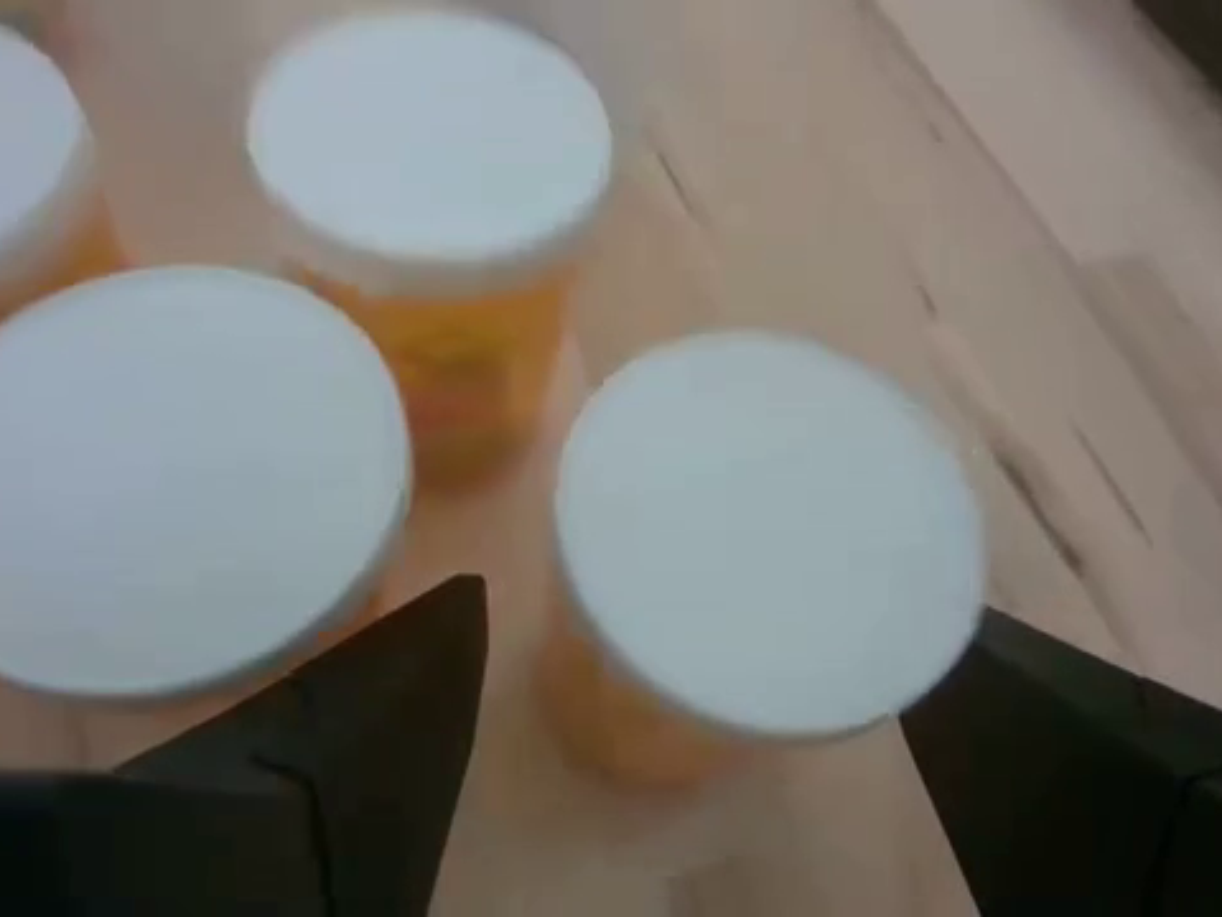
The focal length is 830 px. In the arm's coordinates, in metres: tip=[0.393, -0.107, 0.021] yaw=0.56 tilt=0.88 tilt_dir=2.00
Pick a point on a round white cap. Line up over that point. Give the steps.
Round white cap: at (431, 123)
Going straight down, the gripper lands at: (684, 602)
Error right in the image ~ -0.038 m
Error up in the image ~ 0.049 m
Image right, in the arm's axes = (cos(yaw), sin(yaw)) = (cos(0.56), sin(0.56)) = (0.847, 0.531)
Image up, in the arm's axes = (-sin(yaw), cos(yaw)) = (-0.531, 0.847)
Move = error right * image right + error up * image up = -0.038 * (0.847, 0.531) + 0.049 * (-0.531, 0.847) = (-0.058, 0.021) m
Target = tip + move = (0.393, -0.107) + (-0.058, 0.021) = (0.335, -0.086) m
Length of the move = sqrt((-0.058)**2 + 0.021**2) = 0.062 m
Lined up before the move (within 0.02 m)? 0.062 >= 0.02, so no
